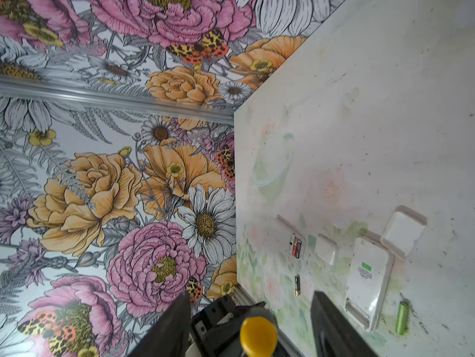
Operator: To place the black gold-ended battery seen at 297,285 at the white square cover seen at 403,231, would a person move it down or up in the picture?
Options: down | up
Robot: up
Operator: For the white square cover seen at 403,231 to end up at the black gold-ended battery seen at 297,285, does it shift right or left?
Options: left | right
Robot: left
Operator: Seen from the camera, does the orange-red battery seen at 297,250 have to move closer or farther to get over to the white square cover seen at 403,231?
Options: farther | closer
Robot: closer
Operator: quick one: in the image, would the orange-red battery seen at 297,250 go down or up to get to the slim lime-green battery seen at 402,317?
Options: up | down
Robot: down
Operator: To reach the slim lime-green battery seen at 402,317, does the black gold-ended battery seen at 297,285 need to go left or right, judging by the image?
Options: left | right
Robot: right
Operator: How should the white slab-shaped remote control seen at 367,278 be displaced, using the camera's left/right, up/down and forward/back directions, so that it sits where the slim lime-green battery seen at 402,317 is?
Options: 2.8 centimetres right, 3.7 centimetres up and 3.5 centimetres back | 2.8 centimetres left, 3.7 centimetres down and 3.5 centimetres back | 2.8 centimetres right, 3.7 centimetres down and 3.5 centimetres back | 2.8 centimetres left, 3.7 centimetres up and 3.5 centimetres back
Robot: 2.8 centimetres right, 3.7 centimetres down and 3.5 centimetres back
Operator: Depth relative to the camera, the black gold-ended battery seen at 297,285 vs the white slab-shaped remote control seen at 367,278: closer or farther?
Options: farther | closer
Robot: farther
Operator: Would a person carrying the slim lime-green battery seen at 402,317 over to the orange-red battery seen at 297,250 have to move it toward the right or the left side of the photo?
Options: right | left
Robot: left
